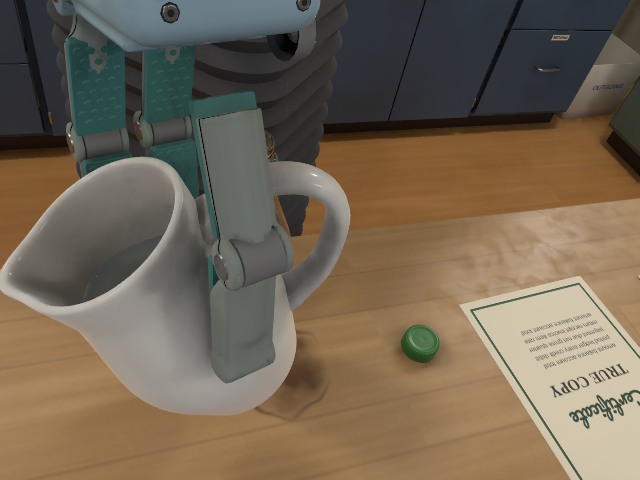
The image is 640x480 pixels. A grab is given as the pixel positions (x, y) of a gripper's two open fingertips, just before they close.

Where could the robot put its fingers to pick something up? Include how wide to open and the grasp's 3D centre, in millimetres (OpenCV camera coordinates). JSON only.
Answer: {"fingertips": [[391, 330], [447, 361]], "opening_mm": 53, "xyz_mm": [85, 91, 485]}

